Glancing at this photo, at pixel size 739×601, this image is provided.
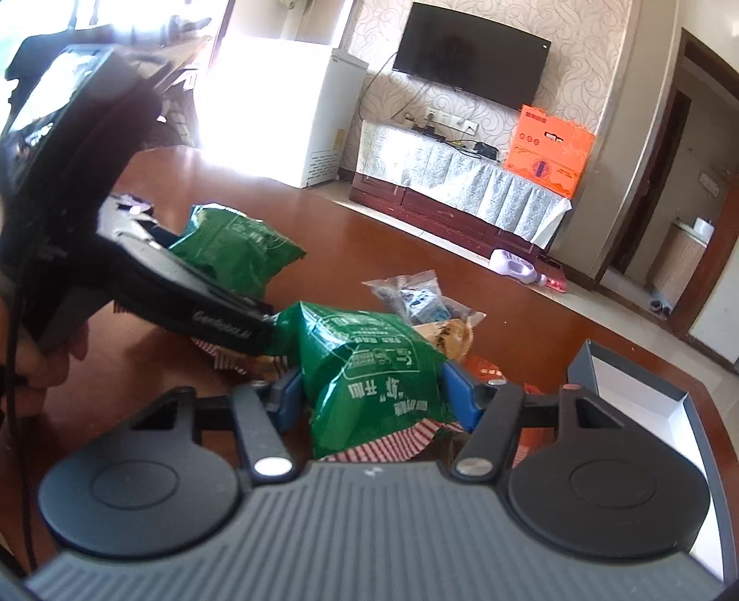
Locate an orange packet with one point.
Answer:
(485,364)

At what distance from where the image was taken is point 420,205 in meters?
1.929

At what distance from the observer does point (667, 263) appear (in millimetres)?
2430

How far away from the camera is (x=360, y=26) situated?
6.313ft

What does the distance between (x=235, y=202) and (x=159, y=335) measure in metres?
0.287

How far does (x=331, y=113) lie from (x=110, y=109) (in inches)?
80.31

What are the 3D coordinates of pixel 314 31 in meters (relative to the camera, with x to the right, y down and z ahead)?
(-0.449, -1.870, 2.008)

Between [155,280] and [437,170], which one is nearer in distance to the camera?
[155,280]

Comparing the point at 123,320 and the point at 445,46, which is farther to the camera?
the point at 445,46

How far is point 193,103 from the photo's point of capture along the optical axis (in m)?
1.079

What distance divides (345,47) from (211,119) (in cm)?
106.8

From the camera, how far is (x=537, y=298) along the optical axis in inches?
17.95

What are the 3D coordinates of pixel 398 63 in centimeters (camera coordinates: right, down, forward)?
(15.3, -143.4, 189.8)

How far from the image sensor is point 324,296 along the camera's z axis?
32.2 cm

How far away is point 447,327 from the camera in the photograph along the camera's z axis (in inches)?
8.64

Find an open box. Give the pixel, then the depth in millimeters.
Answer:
(647,397), 290 millimeters

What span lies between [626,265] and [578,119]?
197.5cm

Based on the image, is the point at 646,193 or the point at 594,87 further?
the point at 646,193

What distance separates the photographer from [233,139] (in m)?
1.934
